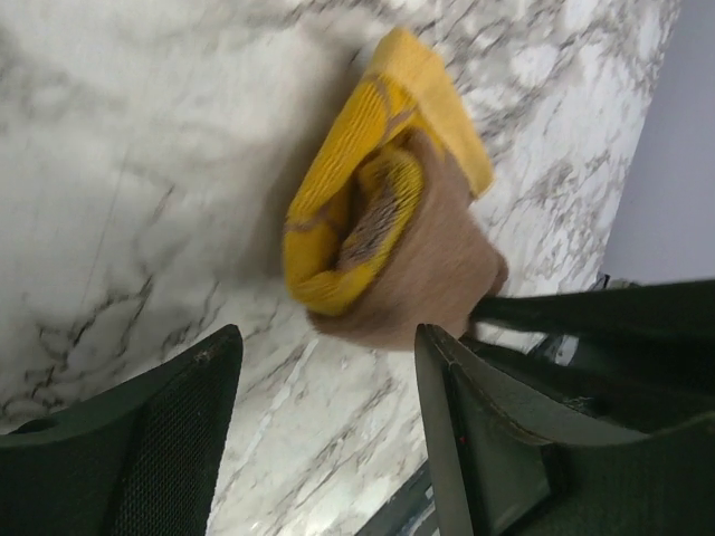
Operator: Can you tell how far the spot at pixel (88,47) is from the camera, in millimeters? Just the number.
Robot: 105
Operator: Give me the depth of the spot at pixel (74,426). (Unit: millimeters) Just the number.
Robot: 72
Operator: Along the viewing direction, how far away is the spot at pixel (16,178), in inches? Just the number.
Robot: 4.0
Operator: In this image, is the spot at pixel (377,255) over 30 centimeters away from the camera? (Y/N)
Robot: N
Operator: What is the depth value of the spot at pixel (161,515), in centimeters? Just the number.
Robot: 8.7
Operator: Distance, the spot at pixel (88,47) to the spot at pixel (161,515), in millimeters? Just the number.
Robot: 98
